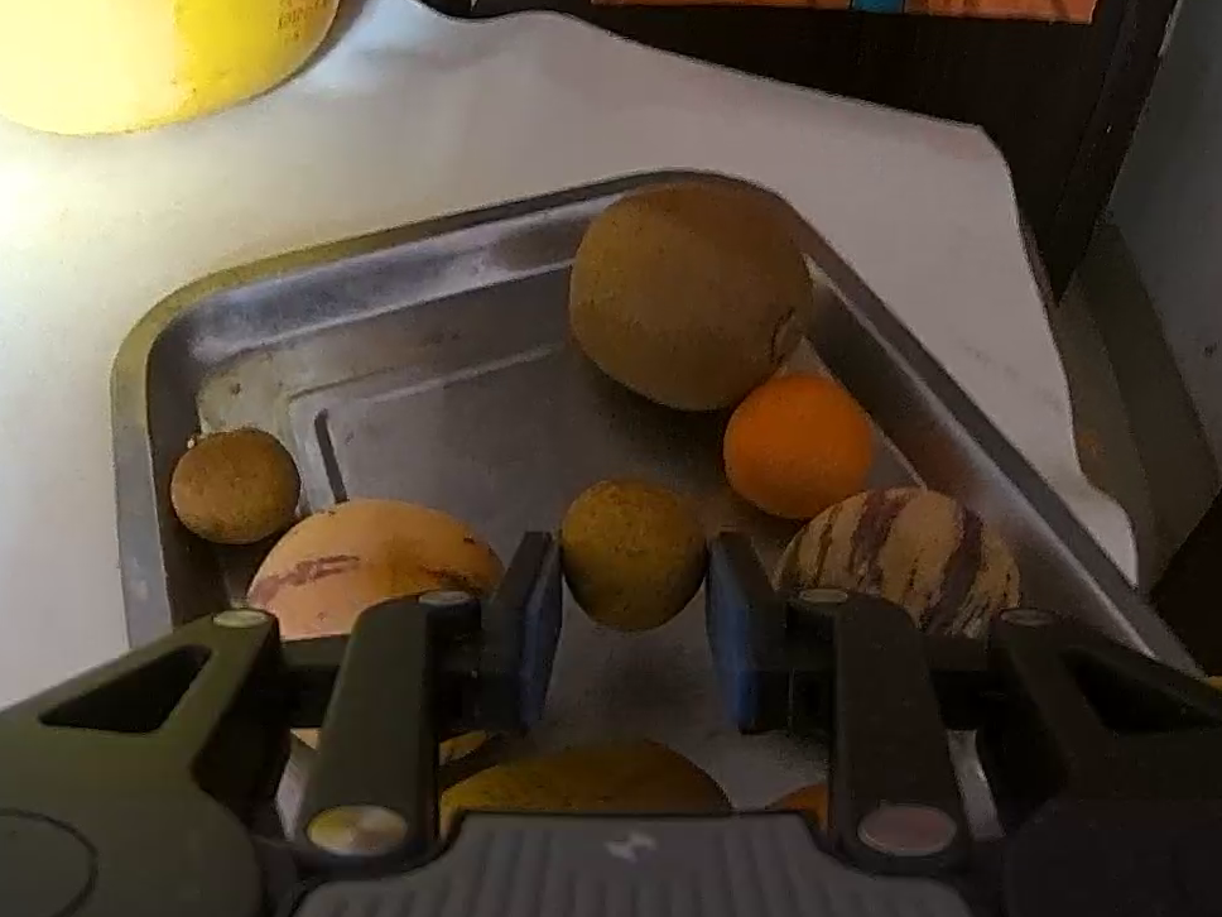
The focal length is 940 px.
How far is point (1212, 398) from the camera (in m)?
1.097
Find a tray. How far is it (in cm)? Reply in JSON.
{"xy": [417, 364], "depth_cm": 24.7}
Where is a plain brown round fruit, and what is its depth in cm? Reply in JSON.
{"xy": [634, 552], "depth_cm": 13.8}
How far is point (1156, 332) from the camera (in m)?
1.204
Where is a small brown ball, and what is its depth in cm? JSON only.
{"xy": [234, 490], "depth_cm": 18.9}
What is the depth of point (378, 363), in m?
0.246
